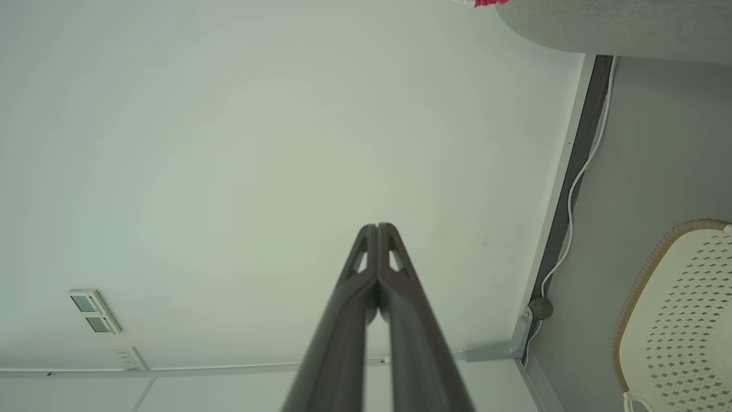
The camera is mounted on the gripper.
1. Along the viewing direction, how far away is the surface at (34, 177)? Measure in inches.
24.0 inches
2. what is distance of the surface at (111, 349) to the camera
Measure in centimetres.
86.1 centimetres
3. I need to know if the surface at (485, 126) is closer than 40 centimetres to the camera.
no
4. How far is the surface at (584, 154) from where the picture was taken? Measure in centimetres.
62.3 centimetres
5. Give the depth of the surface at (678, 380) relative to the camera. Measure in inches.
15.2 inches
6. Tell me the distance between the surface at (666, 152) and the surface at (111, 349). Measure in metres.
1.369 metres
